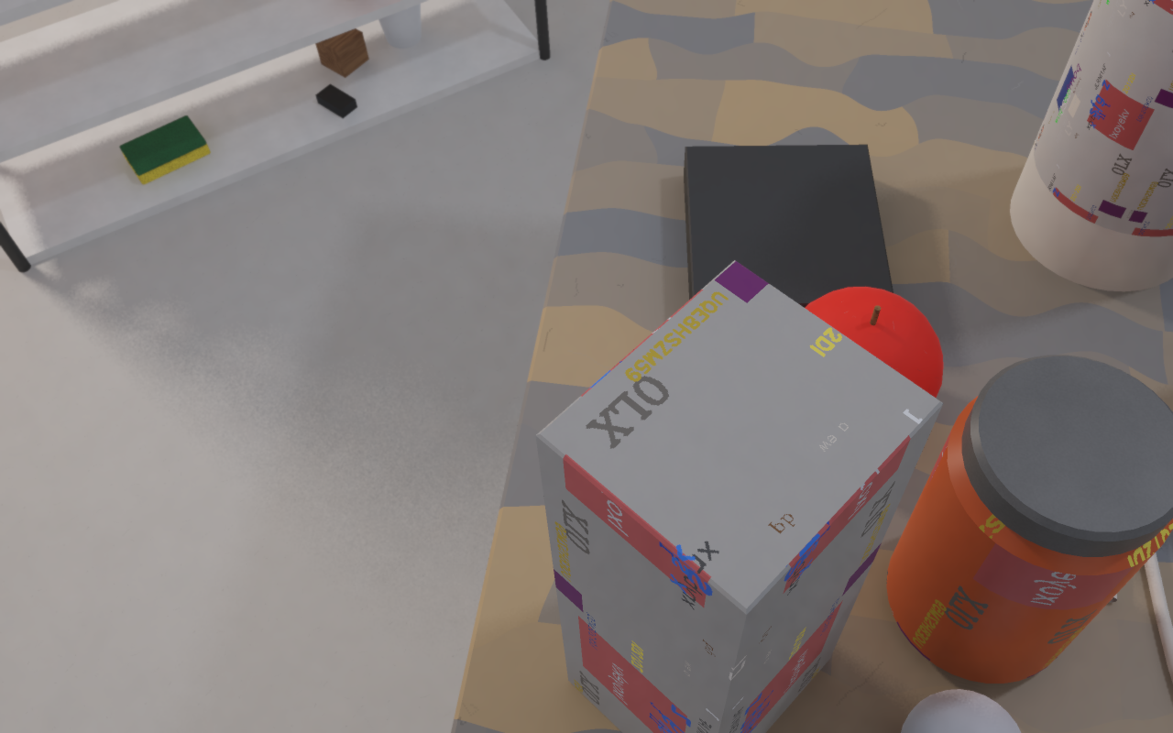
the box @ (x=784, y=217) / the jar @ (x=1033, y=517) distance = 9.4 inches.
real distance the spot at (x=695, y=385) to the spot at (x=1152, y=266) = 13.2 inches.
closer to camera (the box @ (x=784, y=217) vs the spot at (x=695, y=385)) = The spot at (x=695, y=385).
